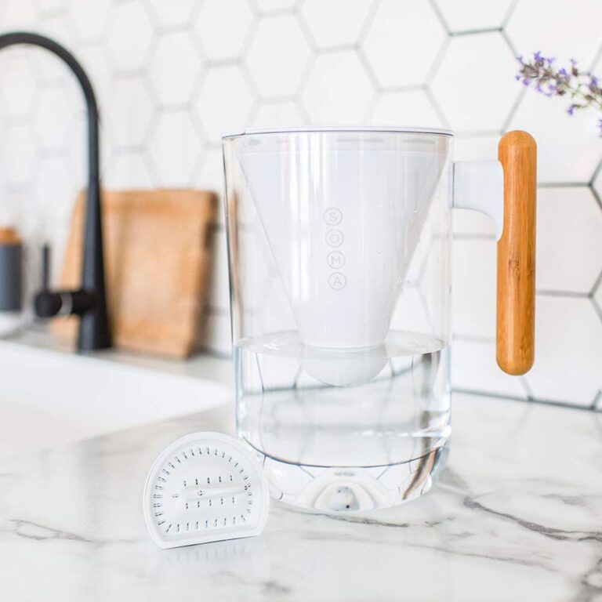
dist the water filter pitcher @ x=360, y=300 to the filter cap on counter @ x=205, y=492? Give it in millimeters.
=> 168
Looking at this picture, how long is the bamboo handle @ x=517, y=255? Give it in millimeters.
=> 173
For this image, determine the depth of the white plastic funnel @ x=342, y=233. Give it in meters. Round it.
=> 0.77
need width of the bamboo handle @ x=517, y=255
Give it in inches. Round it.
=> 1
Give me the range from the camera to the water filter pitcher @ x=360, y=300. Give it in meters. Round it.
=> 0.78
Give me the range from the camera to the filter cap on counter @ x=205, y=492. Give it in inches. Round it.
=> 29
